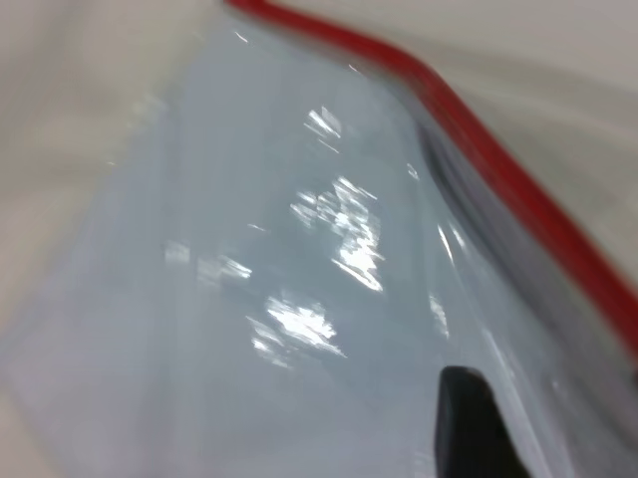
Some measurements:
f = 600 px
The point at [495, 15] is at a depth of 23.1 cm.
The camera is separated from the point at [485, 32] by 23.1 cm.
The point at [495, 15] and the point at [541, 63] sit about 2.9 cm from each other.
